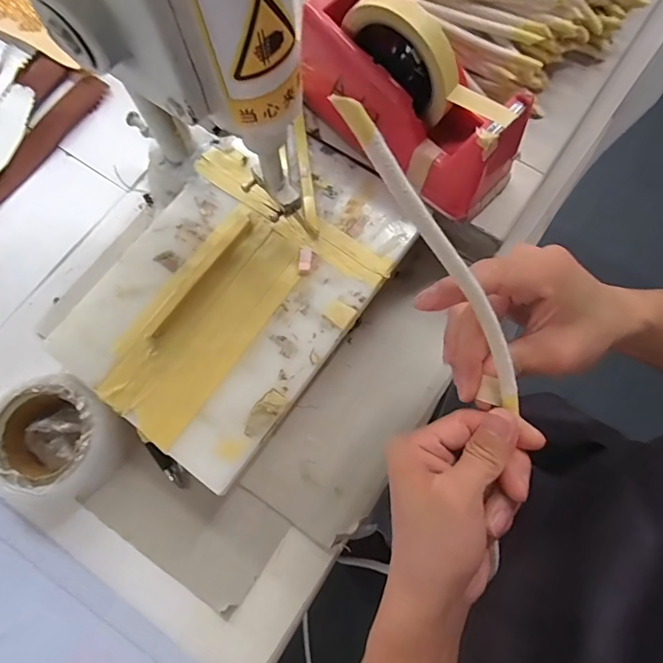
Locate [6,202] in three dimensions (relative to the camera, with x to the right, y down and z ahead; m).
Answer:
(-0.344, -0.137, 0.481)

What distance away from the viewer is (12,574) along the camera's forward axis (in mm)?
382

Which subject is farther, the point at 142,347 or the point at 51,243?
the point at 51,243

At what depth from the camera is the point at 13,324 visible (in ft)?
1.47

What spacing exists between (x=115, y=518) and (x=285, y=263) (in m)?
0.27

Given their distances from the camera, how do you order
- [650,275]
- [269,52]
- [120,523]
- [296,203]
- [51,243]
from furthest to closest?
[650,275]
[51,243]
[120,523]
[296,203]
[269,52]

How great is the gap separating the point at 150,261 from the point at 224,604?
0.965 ft

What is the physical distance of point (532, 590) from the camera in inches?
12.93

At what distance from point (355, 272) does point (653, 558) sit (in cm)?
27.6

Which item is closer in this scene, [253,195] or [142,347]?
[142,347]

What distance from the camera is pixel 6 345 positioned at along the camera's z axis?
0.44 m

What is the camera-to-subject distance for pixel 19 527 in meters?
0.39

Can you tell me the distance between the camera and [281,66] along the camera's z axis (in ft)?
0.76

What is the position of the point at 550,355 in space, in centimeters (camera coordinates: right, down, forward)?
(13.2, 1.5, 27.3)

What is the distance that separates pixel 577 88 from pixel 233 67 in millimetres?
371

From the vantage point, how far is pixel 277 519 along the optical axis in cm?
39.3

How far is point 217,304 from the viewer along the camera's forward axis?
0.38m

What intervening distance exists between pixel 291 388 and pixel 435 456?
0.451 ft

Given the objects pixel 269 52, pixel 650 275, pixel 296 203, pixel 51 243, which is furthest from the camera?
pixel 650 275

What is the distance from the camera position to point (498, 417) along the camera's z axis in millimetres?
260

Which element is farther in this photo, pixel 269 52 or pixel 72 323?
pixel 72 323

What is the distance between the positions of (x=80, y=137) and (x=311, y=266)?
319 mm

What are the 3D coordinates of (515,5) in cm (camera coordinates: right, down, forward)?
(15.9, -28.2, 39.2)
